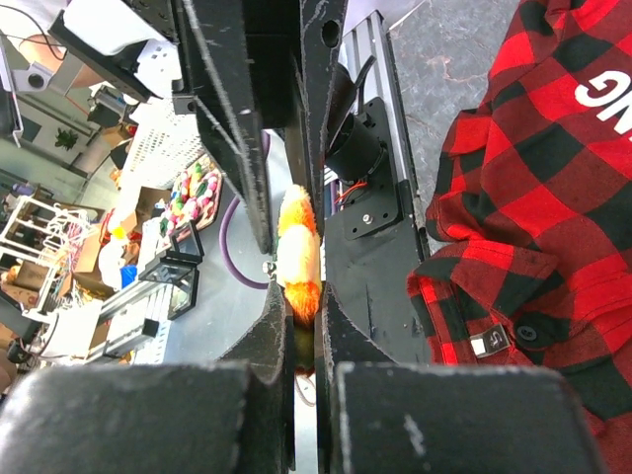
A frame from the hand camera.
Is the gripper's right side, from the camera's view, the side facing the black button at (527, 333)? yes
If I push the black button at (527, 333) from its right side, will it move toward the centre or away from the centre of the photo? toward the centre
